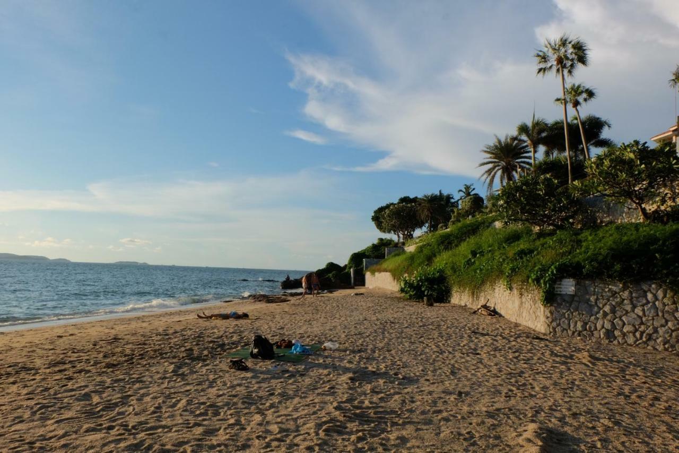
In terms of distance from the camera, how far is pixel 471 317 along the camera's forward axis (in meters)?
14.7

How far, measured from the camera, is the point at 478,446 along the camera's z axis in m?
4.84

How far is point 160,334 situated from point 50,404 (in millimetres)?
6037

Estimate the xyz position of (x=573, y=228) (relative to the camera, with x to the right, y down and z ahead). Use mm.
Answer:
(9284, 63, 16766)

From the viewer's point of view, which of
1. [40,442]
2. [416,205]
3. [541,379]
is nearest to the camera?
[40,442]

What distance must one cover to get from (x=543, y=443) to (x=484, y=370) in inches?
124

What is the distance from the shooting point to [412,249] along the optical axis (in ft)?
116

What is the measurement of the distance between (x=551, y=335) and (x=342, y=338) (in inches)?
225

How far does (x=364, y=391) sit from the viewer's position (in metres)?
6.71

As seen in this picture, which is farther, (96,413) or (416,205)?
(416,205)

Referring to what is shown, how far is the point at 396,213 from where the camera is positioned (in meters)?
57.4

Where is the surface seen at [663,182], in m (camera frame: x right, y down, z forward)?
(10.43, -1.42, 13.59)

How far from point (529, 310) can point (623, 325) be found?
2.54 meters

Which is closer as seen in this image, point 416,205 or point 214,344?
point 214,344

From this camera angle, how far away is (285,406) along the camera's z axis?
5.98 metres

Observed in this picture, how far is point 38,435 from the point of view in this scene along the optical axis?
488 cm

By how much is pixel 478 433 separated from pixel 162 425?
3877mm

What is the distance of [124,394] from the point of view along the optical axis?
641 cm

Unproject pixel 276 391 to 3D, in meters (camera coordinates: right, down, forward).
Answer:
(-1.00, 2.59, 6.66)

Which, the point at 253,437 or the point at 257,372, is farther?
the point at 257,372

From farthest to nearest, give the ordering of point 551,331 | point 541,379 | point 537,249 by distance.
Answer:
point 537,249 > point 551,331 > point 541,379

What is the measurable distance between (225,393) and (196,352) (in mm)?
3191

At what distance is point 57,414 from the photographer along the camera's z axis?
5.58 meters
